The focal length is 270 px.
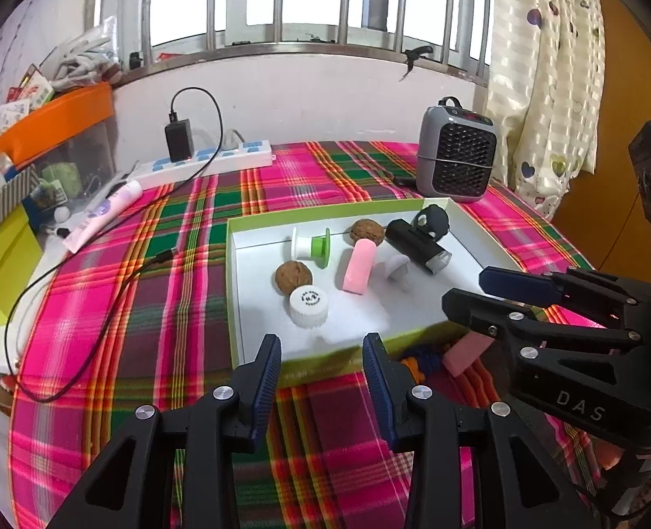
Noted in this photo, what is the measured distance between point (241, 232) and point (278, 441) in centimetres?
17.5

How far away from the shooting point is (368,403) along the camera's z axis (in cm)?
14.7

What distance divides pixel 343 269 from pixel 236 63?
0.484 meters

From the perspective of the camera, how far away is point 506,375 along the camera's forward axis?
0.156 meters

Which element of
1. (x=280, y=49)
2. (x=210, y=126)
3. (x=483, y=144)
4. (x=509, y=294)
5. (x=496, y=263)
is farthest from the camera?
(x=210, y=126)

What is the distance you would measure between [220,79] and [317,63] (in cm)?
20.2

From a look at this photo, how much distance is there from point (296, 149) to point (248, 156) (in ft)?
0.392

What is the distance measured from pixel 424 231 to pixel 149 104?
22.44 inches

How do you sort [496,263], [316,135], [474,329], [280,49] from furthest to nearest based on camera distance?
1. [316,135]
2. [280,49]
3. [496,263]
4. [474,329]

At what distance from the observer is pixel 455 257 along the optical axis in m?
0.252

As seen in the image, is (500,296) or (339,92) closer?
(500,296)

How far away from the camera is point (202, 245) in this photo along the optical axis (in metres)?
0.249

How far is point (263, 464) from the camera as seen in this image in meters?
0.116

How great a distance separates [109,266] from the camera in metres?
0.220

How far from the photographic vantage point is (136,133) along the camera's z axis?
1.389 feet

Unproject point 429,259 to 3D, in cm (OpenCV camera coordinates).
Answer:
(9.2, -0.4, 22.5)

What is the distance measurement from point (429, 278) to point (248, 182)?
10.74 inches

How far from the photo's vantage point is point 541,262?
26.0cm

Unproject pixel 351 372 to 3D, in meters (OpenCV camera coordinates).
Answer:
(0.016, 0.067, 0.158)

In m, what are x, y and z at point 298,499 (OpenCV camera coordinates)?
(-0.014, 0.124, 0.101)

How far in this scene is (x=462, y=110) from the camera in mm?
270

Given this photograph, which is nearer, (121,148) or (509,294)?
(509,294)

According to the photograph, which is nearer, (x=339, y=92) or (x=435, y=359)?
(x=435, y=359)
